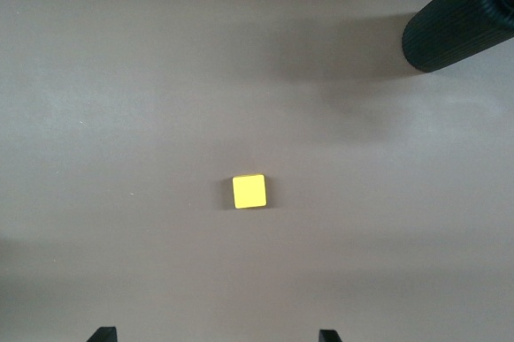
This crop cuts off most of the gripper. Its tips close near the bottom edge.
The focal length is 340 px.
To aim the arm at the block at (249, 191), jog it 0.024 m to the right and 0.050 m up.
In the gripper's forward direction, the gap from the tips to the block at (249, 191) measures 0.385 m.
